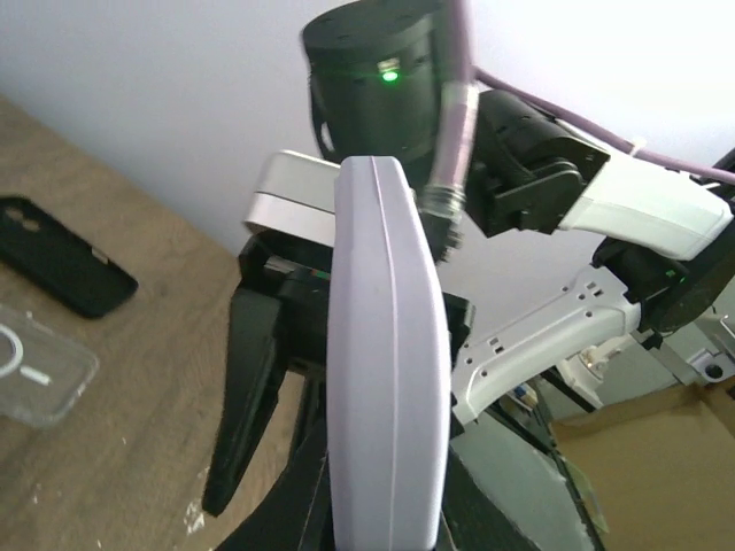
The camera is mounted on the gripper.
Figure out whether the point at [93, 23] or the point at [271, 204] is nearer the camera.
It's the point at [271, 204].

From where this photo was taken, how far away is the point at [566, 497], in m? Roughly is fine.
Close to 0.81 meters.

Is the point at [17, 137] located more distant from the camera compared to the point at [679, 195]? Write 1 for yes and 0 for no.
1

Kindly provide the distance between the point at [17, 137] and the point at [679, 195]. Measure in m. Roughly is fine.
Looks like 0.69 meters.

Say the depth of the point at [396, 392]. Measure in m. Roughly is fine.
Roughly 0.05 meters.

